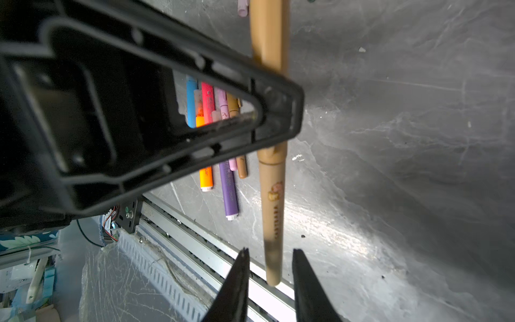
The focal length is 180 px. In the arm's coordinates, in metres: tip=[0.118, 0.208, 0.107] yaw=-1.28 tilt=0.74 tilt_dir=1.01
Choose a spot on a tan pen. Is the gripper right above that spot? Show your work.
Tan pen: at (274, 200)
Spot straight below the gripper: (273, 252)
Error right in the image ≈ 0.010 m
Error up in the image ≈ 0.030 m
Image right, in the arm's axes = (cos(yaw), sin(yaw)) = (cos(-1.28), sin(-1.28)) = (0.287, -0.958)
Image up, in the arm's axes = (-sin(yaw), cos(yaw)) = (0.958, 0.287)
Move = error right × image right + error up × image up = 0.010 × (0.287, -0.958) + 0.030 × (0.958, 0.287) = (0.032, -0.001) m
New position = tip + move = (0.118, 0.208) + (0.032, -0.001) = (0.150, 0.207) m
Length of the move = √(0.032² + (-0.001)²) = 0.032 m
Lined up (within 0.02 m)? 0.032 ≥ 0.02, so no
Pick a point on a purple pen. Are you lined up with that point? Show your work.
Purple pen: at (230, 192)
Spot straight below the gripper: (273, 252)
Error right in the image ≈ -0.105 m
Error up in the image ≈ 0.016 m
Image right, in the arm's axes = (cos(yaw), sin(yaw)) = (cos(-1.28), sin(-1.28)) = (0.287, -0.958)
Image up, in the arm's axes = (-sin(yaw), cos(yaw)) = (0.958, 0.287)
Move = error right × image right + error up × image up = -0.105 × (0.287, -0.958) + 0.016 × (0.958, 0.287) = (-0.015, 0.105) m
New position = tip + move = (0.118, 0.208) + (-0.015, 0.105) = (0.103, 0.313) m
Length of the move = √((-0.015)² + 0.105²) = 0.106 m
Lined up (within 0.02 m)? 0.106 ≥ 0.02, so no
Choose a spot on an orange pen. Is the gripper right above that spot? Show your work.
Orange pen: at (205, 178)
Spot straight below the gripper: (273, 252)
Error right in the image ≈ -0.147 m
Error up in the image ≈ 0.032 m
Image right, in the arm's axes = (cos(yaw), sin(yaw)) = (cos(-1.28), sin(-1.28)) = (0.287, -0.958)
Image up, in the arm's axes = (-sin(yaw), cos(yaw)) = (0.958, 0.287)
Move = error right × image right + error up × image up = -0.147 × (0.287, -0.958) + 0.032 × (0.958, 0.287) = (-0.012, 0.150) m
New position = tip + move = (0.118, 0.208) + (-0.012, 0.150) = (0.106, 0.358) m
Length of the move = √((-0.012)² + 0.150²) = 0.150 m
Lined up (within 0.02 m)? 0.150 ≥ 0.02, so no
